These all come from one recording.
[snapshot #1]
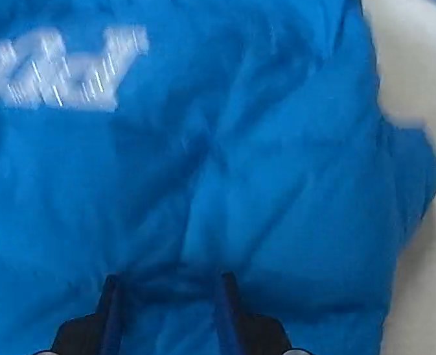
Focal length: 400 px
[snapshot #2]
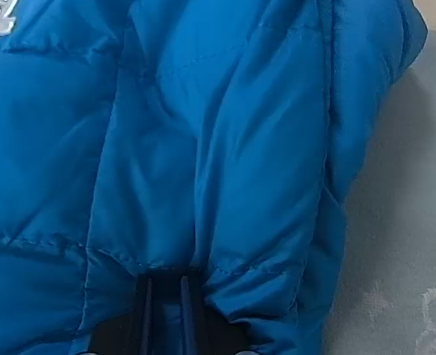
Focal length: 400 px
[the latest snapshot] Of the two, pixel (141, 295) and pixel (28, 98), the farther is pixel (28, 98).
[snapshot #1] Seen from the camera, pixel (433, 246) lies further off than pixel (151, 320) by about 5 cm.
